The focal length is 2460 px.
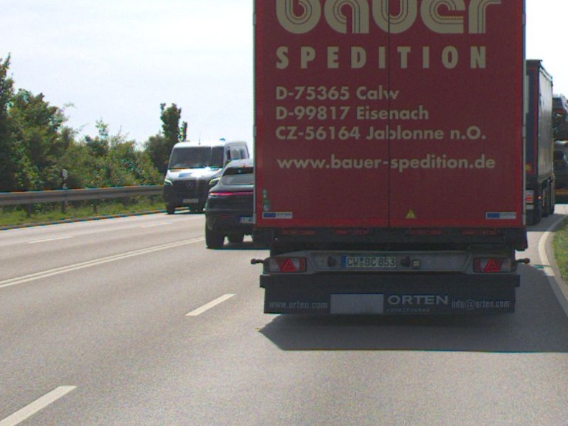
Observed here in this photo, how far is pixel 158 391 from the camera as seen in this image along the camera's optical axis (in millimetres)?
16412

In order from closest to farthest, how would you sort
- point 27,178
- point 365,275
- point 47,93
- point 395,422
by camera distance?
point 395,422 < point 365,275 < point 27,178 < point 47,93

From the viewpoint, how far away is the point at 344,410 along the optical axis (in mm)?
15226

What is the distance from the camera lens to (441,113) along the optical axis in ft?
73.6

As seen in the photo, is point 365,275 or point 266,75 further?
point 365,275

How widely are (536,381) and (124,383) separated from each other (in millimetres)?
2881

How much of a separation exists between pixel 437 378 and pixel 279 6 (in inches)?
232

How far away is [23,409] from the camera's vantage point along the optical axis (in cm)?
1525

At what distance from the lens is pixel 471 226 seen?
22529 millimetres

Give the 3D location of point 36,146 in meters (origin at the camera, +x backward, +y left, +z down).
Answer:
(-75.29, 7.51, -2.03)

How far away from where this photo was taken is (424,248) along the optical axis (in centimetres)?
2585

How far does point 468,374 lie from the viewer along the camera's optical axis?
58.6 ft

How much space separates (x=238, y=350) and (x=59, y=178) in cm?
5645

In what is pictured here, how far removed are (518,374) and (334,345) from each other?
299 cm

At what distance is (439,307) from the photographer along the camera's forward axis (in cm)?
2255

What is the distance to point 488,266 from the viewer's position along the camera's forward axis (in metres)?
22.6

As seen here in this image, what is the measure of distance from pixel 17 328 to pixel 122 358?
3.78 m

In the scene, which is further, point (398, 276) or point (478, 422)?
point (398, 276)

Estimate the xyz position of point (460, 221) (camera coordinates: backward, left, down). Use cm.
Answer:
(-2244, -162, 8)

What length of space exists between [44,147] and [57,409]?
200ft

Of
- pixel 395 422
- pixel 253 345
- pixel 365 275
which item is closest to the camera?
pixel 395 422

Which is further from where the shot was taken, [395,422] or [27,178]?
[27,178]

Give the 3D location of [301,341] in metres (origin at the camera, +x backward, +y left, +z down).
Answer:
(-20.94, -0.15, 1.08)
